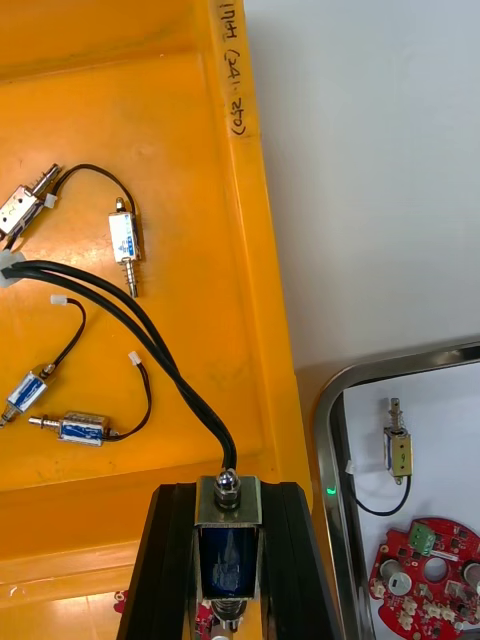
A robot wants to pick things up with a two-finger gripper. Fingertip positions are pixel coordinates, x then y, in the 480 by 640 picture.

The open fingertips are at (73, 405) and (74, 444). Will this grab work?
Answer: Yes

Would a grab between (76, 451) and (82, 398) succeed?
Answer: Yes

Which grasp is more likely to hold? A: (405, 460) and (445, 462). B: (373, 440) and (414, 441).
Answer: B

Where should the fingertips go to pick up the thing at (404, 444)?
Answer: [[368, 439], [421, 438]]

